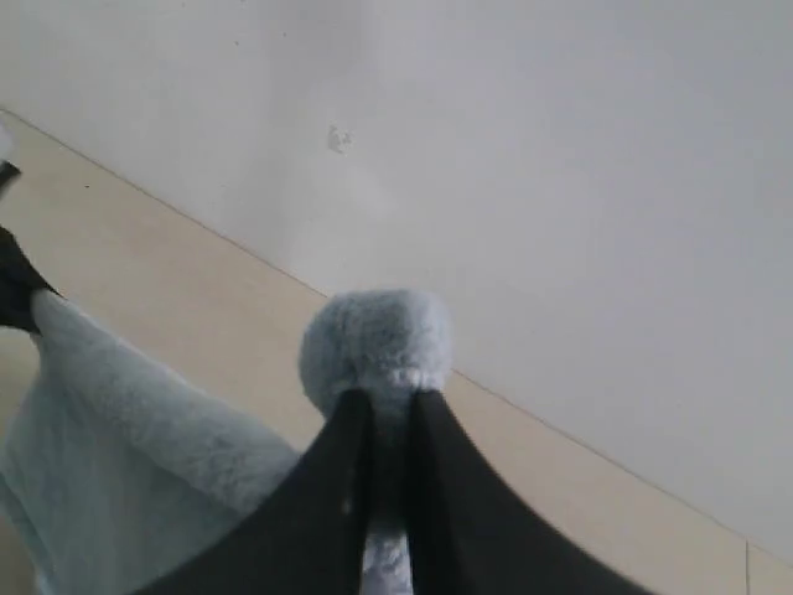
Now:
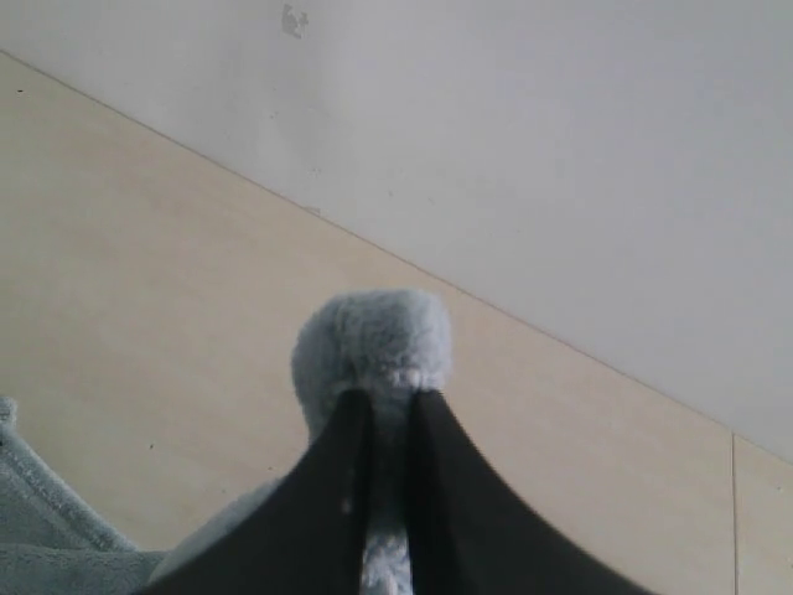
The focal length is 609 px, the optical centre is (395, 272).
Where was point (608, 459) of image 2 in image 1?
[622, 562]
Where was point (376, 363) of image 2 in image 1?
moved
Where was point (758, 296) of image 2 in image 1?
[765, 405]
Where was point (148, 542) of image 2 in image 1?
out of view
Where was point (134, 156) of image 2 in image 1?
[183, 247]
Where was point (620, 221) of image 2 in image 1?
[630, 327]
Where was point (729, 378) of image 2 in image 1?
[741, 485]
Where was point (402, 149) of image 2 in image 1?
[427, 251]
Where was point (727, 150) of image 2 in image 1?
[727, 268]
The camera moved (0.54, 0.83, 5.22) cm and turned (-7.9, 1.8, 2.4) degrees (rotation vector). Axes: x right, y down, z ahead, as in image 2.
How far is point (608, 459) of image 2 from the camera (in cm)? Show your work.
Match in image 1: (622, 562)
Lens distortion: small
Corrected for the turn = (622, 562) rotated by (7.9, -1.8, -2.4) degrees = (599, 454)
Disparity in x = 599 - 608 = -9 px, too small to triangulate
Depth ≈ 68.0 cm
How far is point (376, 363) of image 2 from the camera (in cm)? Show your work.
Match in image 1: it moved, so can't triangulate
Depth ≈ 11.6 cm
